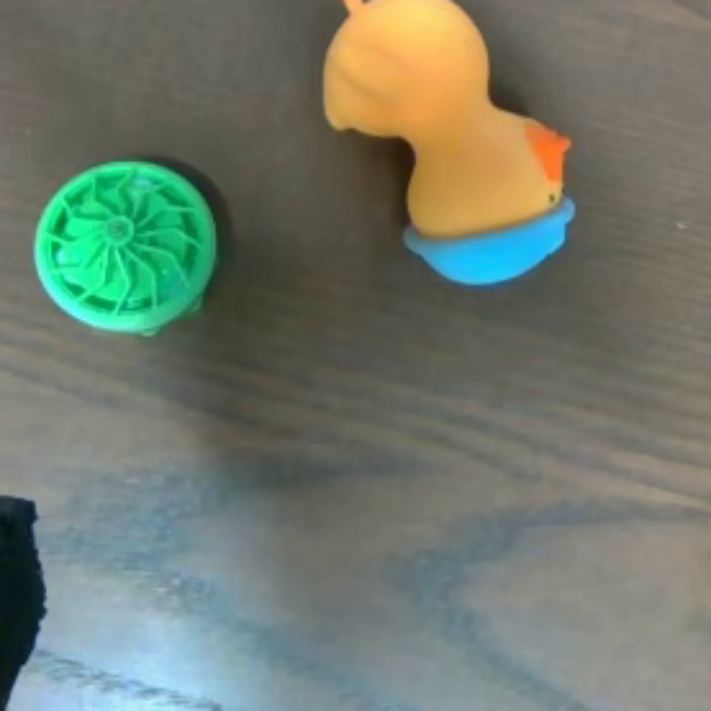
> Determine the physical width of the green round toy at pixel (127, 224). No need to be exact.
5 centimeters
> What's the range from the camera to the green round toy at pixel (127, 224)? No need to be exact.
24 centimeters
